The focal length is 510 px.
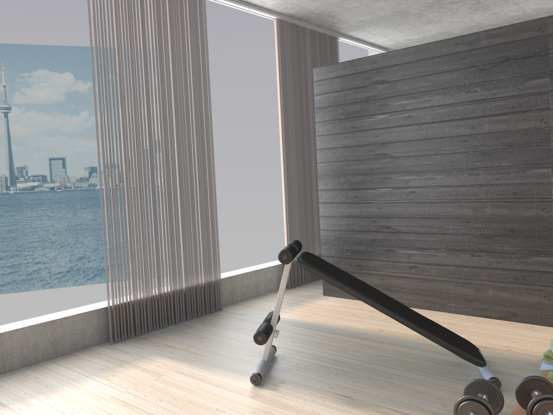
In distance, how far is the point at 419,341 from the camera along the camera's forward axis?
3.41m

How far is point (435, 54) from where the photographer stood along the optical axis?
3964 mm

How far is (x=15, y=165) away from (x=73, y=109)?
15.6 feet

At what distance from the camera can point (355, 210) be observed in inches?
179

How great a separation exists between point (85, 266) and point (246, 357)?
30773mm

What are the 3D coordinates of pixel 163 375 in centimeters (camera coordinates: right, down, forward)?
(-68, 100, 303)

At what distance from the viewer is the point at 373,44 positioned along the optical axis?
6392mm

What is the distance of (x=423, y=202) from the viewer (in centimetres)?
413

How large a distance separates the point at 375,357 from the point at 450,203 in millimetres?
1478

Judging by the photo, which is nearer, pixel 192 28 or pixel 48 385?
pixel 48 385

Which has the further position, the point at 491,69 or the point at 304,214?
the point at 304,214

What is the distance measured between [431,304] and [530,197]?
3.78ft

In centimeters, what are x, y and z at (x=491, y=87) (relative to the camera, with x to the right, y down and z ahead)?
(157, -87, 371)

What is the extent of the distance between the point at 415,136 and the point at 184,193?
195cm

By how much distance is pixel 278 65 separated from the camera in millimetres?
5074

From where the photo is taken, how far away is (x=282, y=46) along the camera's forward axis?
16.8 feet

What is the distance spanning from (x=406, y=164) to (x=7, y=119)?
102 feet

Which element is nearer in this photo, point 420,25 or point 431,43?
point 431,43

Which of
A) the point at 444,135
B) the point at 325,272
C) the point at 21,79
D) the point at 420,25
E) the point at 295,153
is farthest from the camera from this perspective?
the point at 21,79

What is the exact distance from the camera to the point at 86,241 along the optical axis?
31588 millimetres

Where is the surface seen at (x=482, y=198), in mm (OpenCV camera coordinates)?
(1547, -71, 3810)

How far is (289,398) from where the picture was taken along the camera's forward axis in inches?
104

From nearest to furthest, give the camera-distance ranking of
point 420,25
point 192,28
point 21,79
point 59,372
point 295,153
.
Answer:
point 59,372 → point 192,28 → point 295,153 → point 420,25 → point 21,79
